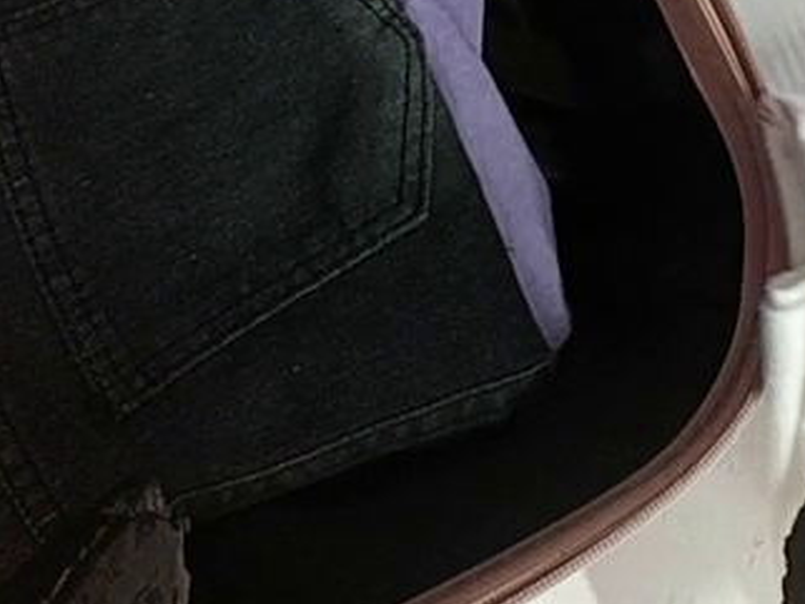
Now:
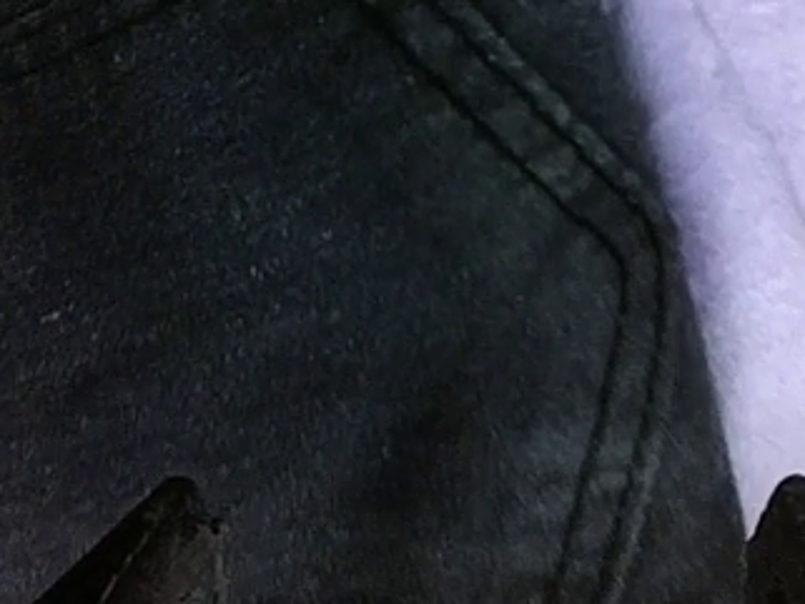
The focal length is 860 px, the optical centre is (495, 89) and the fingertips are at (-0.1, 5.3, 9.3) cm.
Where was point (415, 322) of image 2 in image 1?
[326, 71]
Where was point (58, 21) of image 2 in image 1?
out of view
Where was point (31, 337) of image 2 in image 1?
[137, 107]
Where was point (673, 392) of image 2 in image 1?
[432, 93]
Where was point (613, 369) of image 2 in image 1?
[408, 78]
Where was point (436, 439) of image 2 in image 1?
[339, 118]
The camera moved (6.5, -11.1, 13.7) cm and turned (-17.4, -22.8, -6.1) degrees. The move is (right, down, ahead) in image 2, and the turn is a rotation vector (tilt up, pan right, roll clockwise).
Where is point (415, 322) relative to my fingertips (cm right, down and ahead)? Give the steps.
Match in image 1: (326, 71)
Lens distortion: small
Corrected for the turn = (326, 71) rotated by (17.4, 22.8, 6.1) degrees = (693, -204)
Shift in y = -204 - 322 = -526 px
Pixels from centre = -204 - 89 = -293 px
Depth = (focal length × move down - pixels from centre × move ahead) / shift = (860 × (-11.1) - (-293) × 13.7) / (-526) = (-9546 - (-4014.1)) / (-526) = -5531.9 / (-526) = 10.5 cm
Right of the camera = (x - centre x) × depth / focal length = (415 - 495) × 10.5 / 860 = -1.0 cm
Down from the camera = (y - centre y) × depth / focal length = (322 - 89) × 10.5 / 860 = 2.8 cm
Offset = (right, down, depth) - fingertips = (-1.0, 2.8, 10.5) - (-0.1, 5.3, 9.3) = (-0.9, -2.5, 1.2) cm
Would closing now pinch that exact spot? no
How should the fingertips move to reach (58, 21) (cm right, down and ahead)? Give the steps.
Match in image 1: out of view, so can't triangulate
Estimated depth ≈ 10.9 cm
Right of the camera ≈ -6.1 cm
Down from the camera ≈ -1.0 cm
Offset = (right, down, depth) - fingertips = (-6.1, -1.0, 10.9) - (-0.1, 5.3, 9.3) = (-6.0, -6.3, 1.6) cm
Would closing now pinch that exact spot? no
